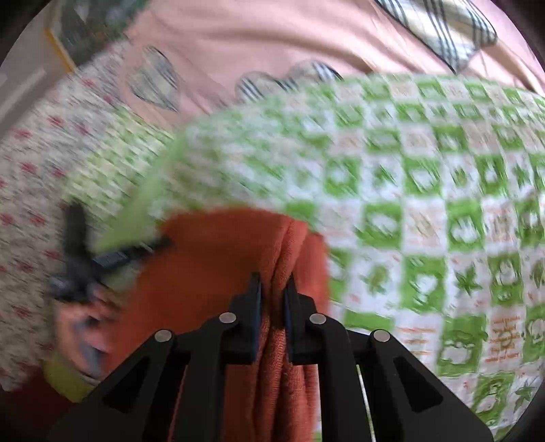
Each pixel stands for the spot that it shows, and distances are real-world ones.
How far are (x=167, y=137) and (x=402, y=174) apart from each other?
1.946ft

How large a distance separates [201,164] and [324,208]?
0.769 ft

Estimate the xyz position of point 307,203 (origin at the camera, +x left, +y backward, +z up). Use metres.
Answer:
(-0.035, -0.196, 0.020)

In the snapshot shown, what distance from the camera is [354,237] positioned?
0.525 feet

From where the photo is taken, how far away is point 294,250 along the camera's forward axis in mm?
132

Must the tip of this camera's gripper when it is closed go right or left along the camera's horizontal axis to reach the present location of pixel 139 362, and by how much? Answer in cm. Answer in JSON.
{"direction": "left", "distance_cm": 4.7}

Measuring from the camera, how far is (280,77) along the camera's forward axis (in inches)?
11.41

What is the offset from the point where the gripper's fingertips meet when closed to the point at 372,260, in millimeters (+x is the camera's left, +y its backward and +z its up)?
(-76, -15, 10)

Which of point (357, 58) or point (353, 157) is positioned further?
point (357, 58)

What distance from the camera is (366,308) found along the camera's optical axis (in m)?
0.13

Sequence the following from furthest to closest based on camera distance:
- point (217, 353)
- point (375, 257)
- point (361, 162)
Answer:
point (361, 162) > point (375, 257) > point (217, 353)

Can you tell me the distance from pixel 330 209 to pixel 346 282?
0.222ft

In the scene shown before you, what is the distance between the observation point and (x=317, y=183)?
0.654 feet

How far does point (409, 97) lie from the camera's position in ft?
0.60

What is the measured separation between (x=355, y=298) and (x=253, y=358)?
0.09 m

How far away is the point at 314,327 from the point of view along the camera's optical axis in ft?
0.24

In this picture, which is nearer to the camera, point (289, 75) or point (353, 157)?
point (353, 157)

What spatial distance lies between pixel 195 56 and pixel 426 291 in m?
0.46

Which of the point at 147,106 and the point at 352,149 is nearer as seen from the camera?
the point at 352,149

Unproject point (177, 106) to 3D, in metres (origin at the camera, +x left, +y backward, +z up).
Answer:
(0.228, -0.419, 0.290)

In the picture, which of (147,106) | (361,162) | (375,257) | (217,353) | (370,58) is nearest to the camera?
(217,353)

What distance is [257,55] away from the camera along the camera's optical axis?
26.1 cm

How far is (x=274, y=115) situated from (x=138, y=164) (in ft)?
1.39

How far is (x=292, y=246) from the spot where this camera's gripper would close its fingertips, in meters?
0.03

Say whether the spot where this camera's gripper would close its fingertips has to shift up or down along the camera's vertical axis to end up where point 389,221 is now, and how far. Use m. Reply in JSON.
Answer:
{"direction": "up", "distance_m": 0.039}

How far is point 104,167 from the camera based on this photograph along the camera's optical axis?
43.0cm

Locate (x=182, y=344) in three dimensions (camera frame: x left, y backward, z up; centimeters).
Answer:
(3.4, -6.6, -4.6)
